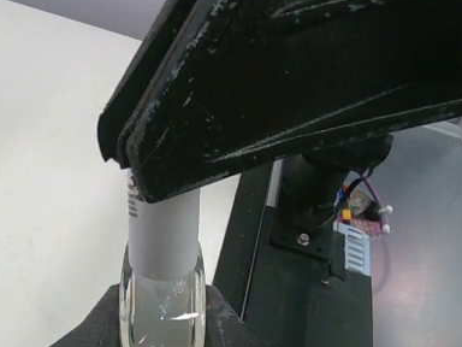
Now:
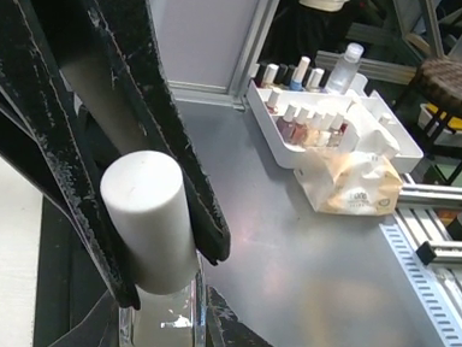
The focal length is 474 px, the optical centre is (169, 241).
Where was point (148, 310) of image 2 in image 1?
moved
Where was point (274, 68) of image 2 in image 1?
out of view
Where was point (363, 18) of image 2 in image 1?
out of view
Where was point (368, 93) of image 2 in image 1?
out of view
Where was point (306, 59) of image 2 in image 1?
out of view
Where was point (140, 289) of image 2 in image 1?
moved
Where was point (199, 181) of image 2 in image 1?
moved
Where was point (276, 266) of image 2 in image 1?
out of view
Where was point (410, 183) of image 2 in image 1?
out of view
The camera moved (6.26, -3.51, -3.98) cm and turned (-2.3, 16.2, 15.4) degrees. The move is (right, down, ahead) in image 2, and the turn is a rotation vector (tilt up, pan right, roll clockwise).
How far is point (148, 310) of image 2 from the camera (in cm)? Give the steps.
Match in image 1: it moved, so can't triangulate
Depth ≈ 11.6 cm
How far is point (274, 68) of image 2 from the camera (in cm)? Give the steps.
Match in image 1: out of view, so can't triangulate
Depth ≈ 84.9 cm
